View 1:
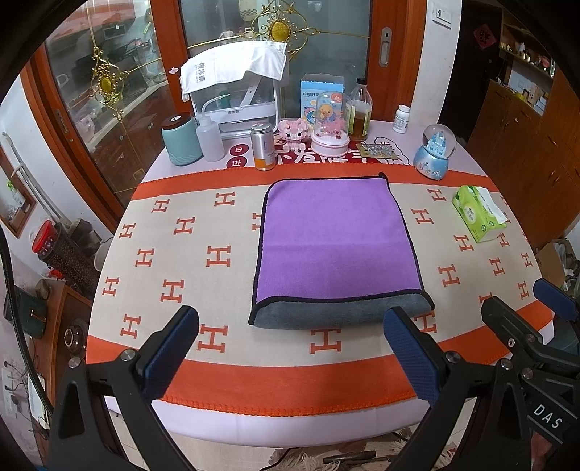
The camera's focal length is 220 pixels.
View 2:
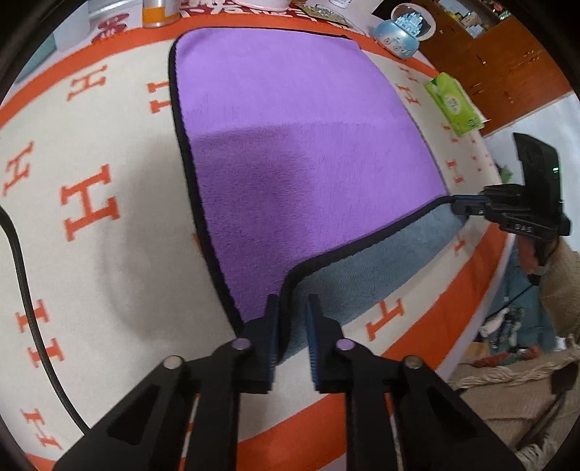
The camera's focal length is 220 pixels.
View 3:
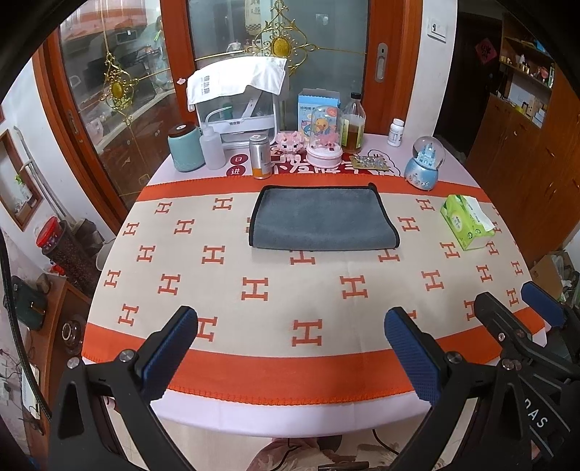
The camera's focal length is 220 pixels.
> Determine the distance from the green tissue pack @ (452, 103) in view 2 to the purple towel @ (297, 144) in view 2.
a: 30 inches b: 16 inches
b
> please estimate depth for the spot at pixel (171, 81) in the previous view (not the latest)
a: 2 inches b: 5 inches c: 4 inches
b
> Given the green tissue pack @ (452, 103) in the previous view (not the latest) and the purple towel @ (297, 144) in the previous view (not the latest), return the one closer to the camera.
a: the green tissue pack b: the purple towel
b
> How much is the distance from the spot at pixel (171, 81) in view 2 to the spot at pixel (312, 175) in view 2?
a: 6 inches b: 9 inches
a
